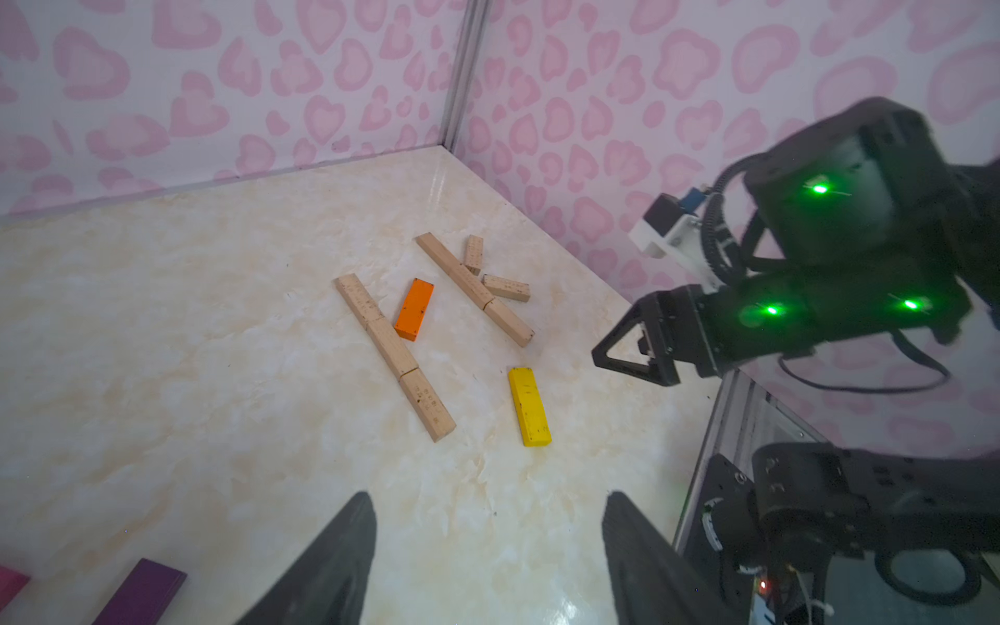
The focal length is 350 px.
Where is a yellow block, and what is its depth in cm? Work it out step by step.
Pixel: (533, 422)
Endpoints: (519, 368), (538, 445)
Size in the image = √((538 - 519)² + (445 - 368)²) = 79 px
Real size ≈ 9.1 cm
Distance from the camera = focal length · real size / size in the image = 350 · 9.1 / 79 = 40.3 cm
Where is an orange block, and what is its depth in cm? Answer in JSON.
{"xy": [414, 307], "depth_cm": 45.1}
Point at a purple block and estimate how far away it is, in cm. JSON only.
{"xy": [144, 595], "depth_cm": 22.8}
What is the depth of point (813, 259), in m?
0.203
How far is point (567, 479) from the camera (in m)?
0.392
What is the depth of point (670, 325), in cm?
27.2
